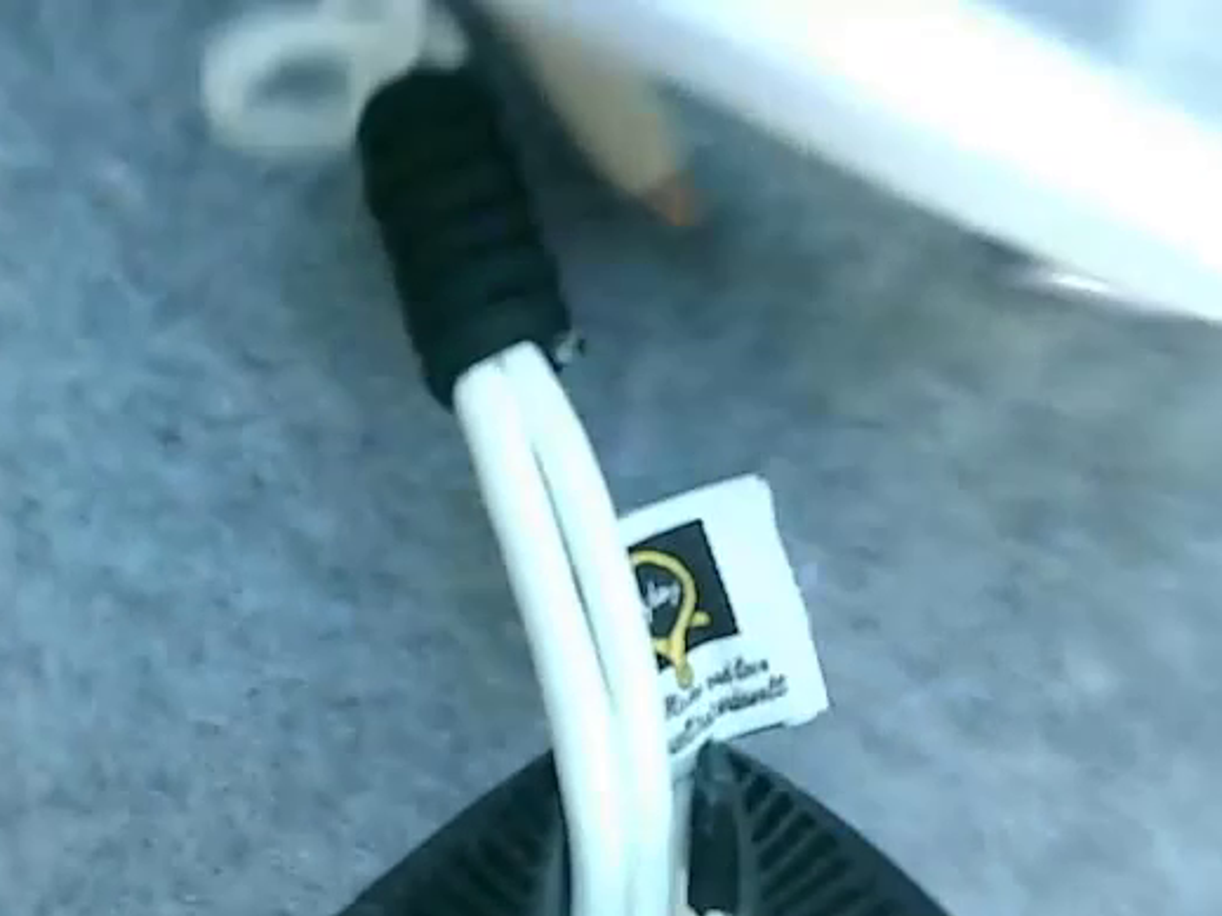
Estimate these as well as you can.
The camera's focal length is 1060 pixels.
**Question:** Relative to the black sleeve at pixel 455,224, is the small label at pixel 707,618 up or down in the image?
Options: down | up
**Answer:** down

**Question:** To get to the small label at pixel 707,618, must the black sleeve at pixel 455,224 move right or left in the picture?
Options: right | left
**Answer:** right

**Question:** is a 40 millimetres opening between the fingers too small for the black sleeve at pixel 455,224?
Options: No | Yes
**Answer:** No

